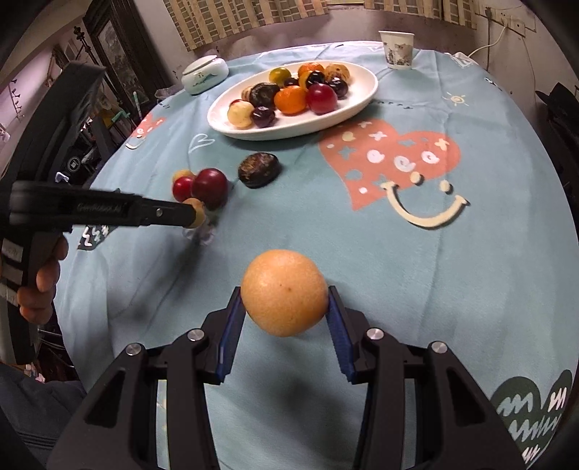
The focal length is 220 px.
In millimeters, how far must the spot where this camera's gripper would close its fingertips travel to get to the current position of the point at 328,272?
40

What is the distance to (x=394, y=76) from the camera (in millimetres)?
282

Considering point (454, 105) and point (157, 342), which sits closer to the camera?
point (157, 342)

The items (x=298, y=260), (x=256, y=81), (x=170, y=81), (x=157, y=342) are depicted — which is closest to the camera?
(x=298, y=260)

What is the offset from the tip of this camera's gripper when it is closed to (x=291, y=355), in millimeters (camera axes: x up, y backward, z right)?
(-42, -2, 2)

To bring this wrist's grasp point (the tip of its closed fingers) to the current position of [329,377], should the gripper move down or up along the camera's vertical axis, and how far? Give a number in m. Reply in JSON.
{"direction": "down", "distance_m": 0.052}

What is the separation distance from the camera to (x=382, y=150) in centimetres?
19.6

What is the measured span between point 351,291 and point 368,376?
0.272 ft

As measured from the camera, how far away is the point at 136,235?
23.7 centimetres

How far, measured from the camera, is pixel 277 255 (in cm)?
10.9

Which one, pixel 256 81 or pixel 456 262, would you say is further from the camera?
pixel 256 81

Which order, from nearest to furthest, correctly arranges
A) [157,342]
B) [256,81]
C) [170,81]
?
[157,342]
[256,81]
[170,81]

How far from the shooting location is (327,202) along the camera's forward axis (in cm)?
18.6

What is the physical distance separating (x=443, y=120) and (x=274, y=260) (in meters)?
0.260

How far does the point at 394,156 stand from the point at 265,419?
0.245 m

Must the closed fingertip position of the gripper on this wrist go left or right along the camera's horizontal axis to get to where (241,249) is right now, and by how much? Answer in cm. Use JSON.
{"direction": "left", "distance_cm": 4.0}

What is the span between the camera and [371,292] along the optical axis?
0.139m

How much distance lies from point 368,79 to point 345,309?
31.3cm

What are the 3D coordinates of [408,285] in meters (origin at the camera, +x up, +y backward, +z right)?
(-0.034, -0.133, 0.083)

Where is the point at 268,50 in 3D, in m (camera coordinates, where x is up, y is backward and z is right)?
(1.021, -0.903, -0.100)

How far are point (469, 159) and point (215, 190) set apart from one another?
0.260 metres

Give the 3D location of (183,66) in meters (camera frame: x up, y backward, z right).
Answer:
(1.219, -1.123, -0.742)

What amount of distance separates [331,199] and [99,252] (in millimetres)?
334

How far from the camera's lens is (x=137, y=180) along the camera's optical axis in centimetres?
31.3

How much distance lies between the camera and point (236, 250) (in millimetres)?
187

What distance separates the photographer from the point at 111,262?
227 mm

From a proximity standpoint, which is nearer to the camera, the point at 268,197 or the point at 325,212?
the point at 325,212
